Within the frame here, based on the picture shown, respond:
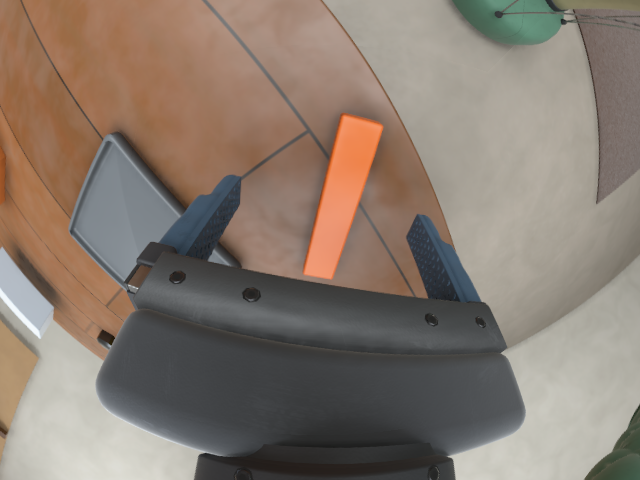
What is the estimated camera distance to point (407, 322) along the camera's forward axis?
0.204 feet

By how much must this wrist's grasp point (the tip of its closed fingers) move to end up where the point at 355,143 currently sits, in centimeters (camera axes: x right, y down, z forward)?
(1.5, -3.8, -1.2)

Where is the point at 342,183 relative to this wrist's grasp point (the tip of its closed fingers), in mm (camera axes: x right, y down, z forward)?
(9, -16, 5)

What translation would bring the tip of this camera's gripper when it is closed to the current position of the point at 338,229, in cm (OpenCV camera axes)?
(0.7, 1.2, 2.6)

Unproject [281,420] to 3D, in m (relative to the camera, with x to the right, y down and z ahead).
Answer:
(-0.007, 0.033, 0.036)

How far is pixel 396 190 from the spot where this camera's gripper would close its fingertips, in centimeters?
5.5

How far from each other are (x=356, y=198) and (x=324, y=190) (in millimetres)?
22

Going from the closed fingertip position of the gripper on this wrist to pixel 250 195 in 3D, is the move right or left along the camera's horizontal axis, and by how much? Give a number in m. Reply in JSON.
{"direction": "left", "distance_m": 0.057}

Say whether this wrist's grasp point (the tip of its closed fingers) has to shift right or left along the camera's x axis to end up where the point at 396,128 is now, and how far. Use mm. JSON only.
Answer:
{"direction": "right", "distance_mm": 44}

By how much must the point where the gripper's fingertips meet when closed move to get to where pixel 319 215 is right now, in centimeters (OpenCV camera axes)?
(-0.6, 0.3, 2.0)

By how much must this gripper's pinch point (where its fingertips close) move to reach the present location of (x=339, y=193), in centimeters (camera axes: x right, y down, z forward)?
(0.7, -1.0, 0.9)

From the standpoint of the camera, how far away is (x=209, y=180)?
17.0 centimetres

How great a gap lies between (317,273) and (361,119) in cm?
12.4

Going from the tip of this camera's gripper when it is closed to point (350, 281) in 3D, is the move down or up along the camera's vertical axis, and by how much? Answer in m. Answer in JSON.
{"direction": "down", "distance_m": 0.058}

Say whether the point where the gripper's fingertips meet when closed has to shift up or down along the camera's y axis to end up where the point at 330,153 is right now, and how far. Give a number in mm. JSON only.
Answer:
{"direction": "up", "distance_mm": 37}

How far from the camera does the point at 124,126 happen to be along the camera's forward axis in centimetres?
13.9

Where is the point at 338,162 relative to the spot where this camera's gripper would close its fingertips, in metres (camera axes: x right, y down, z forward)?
(0.006, -0.028, -0.004)

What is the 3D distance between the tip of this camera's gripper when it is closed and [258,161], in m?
0.06

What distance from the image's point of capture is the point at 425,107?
853mm
